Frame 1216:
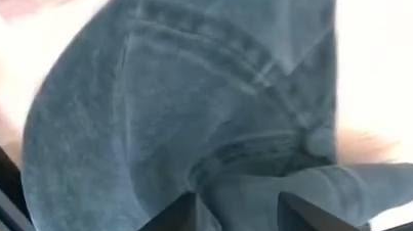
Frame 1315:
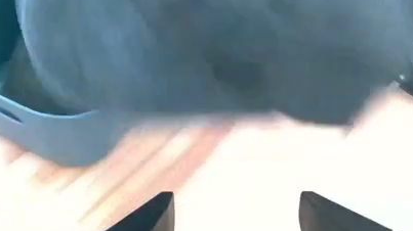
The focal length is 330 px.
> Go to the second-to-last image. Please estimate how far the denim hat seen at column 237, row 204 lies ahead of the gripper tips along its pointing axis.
3.1 cm
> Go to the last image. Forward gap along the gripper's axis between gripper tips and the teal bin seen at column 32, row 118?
13.7 cm
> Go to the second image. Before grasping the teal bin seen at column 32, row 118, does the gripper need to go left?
yes
